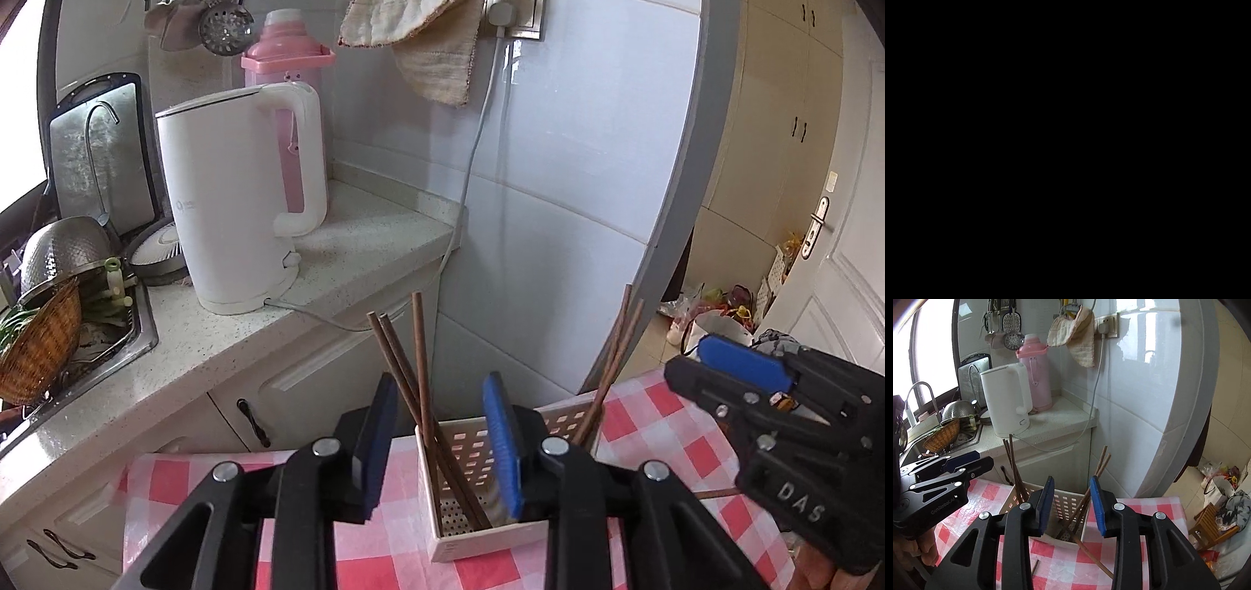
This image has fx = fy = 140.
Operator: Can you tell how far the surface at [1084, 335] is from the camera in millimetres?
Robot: 335 mm.
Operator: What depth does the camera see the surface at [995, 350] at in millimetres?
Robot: 531 mm.
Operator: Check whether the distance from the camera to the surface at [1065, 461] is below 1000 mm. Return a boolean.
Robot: True
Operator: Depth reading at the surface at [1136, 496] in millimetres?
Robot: 470 mm.
